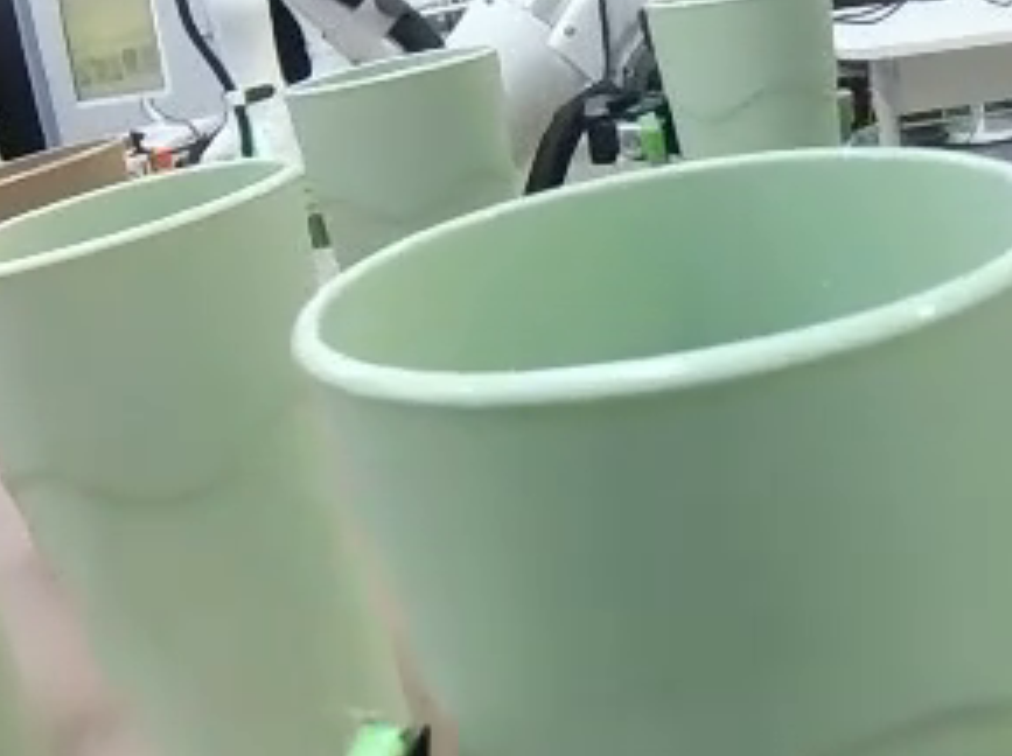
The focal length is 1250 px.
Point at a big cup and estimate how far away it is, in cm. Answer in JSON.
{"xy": [747, 57], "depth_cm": 54.3}
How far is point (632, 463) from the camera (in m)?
0.090
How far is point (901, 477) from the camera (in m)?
0.093
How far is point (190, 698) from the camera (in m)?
0.250
